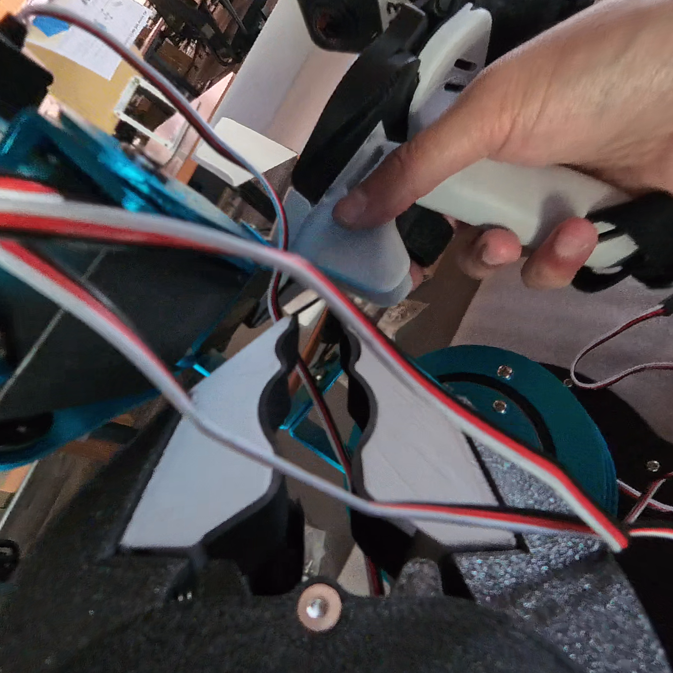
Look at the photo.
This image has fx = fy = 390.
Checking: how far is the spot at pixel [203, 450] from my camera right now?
7.8 cm
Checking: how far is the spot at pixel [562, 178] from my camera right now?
15.0 cm
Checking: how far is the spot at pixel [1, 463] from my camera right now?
6.5 cm
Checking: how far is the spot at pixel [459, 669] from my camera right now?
4.4 cm
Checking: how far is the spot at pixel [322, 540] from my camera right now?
29.6 cm
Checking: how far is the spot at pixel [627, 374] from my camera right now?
21.1 cm
